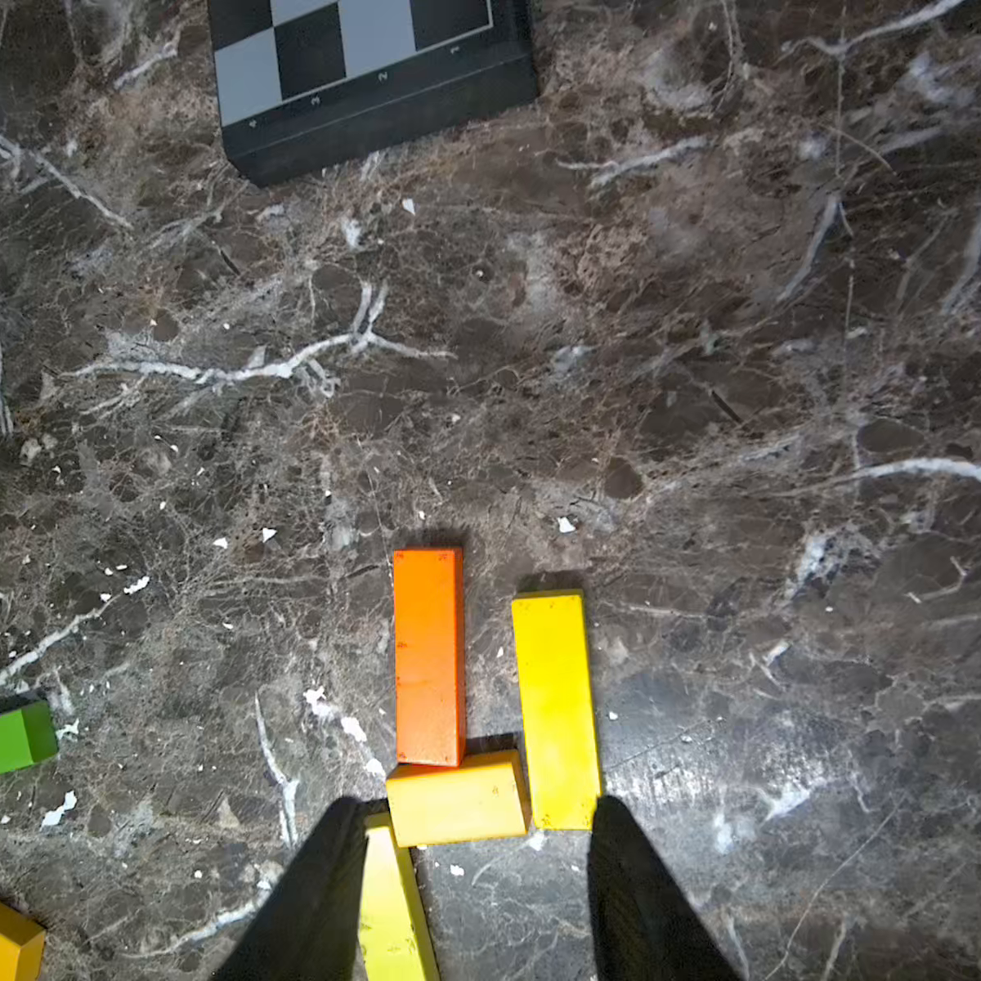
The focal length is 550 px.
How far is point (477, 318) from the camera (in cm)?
25.2
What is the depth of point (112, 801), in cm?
30.5
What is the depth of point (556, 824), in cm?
23.0
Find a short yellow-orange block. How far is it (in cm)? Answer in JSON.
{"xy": [465, 802], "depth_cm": 23.9}
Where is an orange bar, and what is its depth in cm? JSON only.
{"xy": [427, 570], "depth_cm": 24.4}
